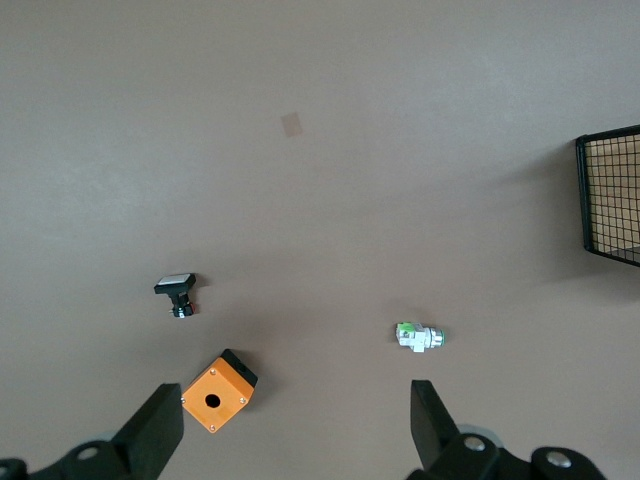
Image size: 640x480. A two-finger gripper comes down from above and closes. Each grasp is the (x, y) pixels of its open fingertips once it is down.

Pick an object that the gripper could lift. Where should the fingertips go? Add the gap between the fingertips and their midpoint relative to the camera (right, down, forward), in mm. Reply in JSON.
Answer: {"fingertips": [[409, 353], [422, 313]], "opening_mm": 63, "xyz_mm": [134, 130, 562]}

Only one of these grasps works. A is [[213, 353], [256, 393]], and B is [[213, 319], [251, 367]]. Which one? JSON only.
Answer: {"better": "A", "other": "misses"}

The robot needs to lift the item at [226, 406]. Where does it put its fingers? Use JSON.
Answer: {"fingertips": [[215, 353], [251, 400]]}

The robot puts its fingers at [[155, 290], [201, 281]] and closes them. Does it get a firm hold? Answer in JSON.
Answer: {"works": true}

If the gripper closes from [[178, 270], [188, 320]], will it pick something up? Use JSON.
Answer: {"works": true}

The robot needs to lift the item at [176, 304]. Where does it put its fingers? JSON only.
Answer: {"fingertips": [[175, 267], [184, 323]]}

